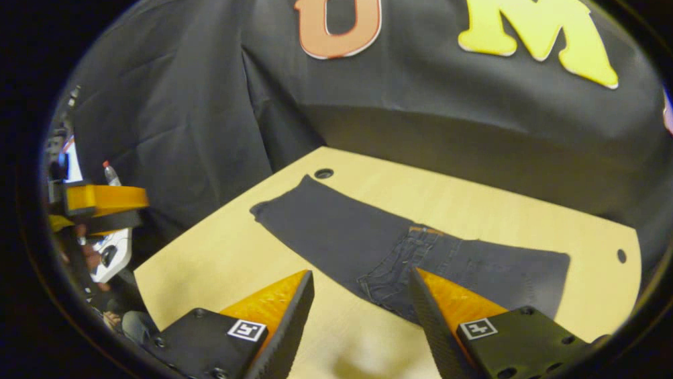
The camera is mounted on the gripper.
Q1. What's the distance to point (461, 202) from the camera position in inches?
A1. about 16.6 in

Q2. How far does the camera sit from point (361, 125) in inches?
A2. about 23.5 in

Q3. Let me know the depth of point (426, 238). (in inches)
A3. about 12.4 in

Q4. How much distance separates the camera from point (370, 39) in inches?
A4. about 16.4 in

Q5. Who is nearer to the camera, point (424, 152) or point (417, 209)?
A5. point (417, 209)

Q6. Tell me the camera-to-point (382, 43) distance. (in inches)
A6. about 15.9 in

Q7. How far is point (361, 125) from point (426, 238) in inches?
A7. about 16.4 in

